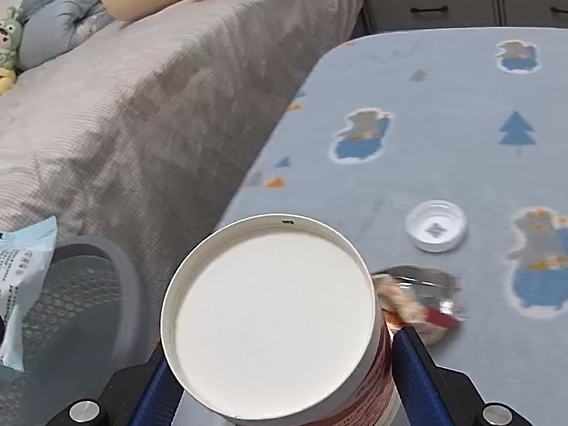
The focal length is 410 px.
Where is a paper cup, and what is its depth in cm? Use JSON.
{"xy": [274, 334], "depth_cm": 9.1}
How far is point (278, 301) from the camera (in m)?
0.096
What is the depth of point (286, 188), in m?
0.365
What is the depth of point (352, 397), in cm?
8.9
